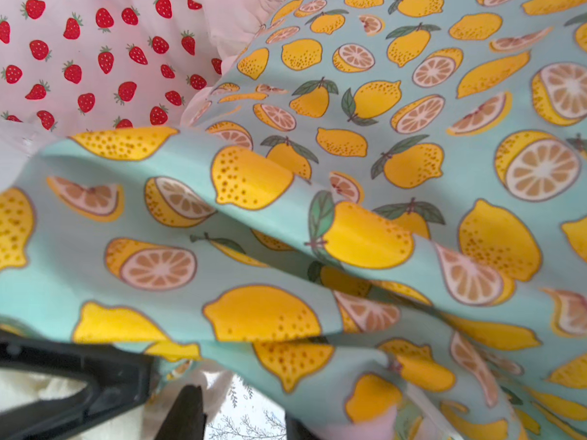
In this image, the depth of the spot at (204, 180) is roughly 6.7 centimetres.
The distance from the spot at (206, 403) to the spot at (81, 38) is 31.4 centimetres.
The depth of the spot at (380, 30) minus the depth of the spot at (206, 403) comes out to 8.9 centimetres.
The spot at (375, 271) appears at a camera distance of 7.5 centimetres.
